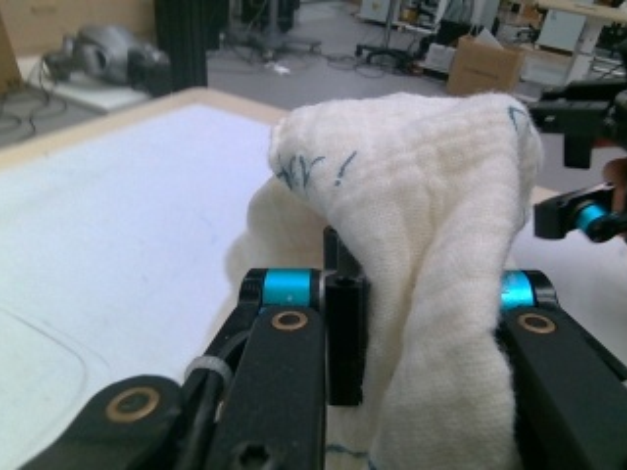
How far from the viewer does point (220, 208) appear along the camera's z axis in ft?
1.17

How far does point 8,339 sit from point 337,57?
3.55 m

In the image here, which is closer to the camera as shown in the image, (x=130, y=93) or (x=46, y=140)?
(x=46, y=140)

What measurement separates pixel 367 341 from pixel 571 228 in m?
0.18

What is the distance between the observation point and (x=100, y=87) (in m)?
2.24

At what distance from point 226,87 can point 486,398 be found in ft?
8.92

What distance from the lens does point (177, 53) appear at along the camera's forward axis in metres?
1.28

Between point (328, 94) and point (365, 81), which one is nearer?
point (328, 94)

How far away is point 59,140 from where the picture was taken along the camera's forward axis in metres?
0.43

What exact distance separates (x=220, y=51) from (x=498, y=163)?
11.349 feet

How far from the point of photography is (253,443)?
49 millimetres

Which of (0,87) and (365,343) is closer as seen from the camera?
(365,343)

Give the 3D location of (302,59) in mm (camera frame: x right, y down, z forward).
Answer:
(-76, -1332, 3239)

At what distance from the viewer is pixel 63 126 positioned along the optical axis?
1.91 m

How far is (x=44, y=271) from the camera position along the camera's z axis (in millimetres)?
280

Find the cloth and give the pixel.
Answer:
(420,265)

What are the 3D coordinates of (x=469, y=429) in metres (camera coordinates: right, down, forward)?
(0.024, 0.030, 0.064)

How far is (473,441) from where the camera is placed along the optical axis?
63mm
